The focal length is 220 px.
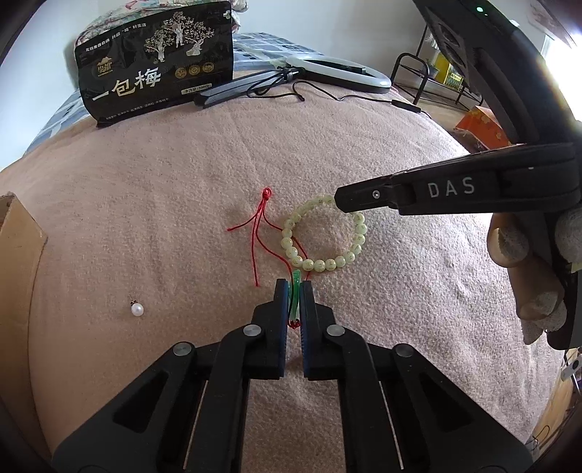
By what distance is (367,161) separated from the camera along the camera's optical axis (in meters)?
0.226

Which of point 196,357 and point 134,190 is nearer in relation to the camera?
point 196,357

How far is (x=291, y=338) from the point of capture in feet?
0.393

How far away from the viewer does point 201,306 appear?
0.123m

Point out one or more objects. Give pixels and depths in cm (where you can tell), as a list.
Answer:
- loose pearl (137, 309): 11.0 cm
- pink blanket (146, 218): 15.2 cm
- cardboard box (18, 255)
- thin red cord (266, 194)

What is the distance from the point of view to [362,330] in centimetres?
12.6

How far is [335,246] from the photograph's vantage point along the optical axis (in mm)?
160

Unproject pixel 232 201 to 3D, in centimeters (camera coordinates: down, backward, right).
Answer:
(-2.2, -17.2, -4.7)

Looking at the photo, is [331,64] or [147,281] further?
[331,64]

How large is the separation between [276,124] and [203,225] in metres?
0.161

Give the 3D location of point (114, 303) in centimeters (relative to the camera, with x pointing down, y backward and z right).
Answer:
(5.0, -11.1, -12.0)

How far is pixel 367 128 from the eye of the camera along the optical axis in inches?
10.85

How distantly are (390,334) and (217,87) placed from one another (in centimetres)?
33.9

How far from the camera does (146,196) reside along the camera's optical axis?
0.165 meters

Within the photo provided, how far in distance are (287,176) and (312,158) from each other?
4.0 cm

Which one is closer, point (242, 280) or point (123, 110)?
point (242, 280)

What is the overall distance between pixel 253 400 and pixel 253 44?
1.053 meters

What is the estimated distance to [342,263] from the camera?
14.9 centimetres
